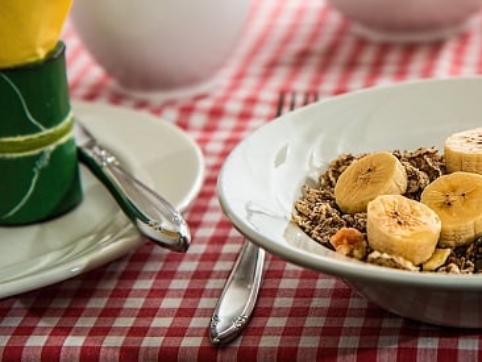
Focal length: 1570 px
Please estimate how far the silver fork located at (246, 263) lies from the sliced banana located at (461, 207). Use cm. 11.4 cm.
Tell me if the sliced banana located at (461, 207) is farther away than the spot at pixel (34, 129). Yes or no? No.
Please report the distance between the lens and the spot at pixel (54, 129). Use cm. 76.7 cm.
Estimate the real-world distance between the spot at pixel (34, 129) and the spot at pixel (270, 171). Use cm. 12.7 cm.
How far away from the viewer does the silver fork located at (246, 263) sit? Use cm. 71.6 cm.
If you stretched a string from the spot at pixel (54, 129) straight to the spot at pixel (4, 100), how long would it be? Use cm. 3.4 cm.
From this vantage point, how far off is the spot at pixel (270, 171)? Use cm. 70.9 cm.
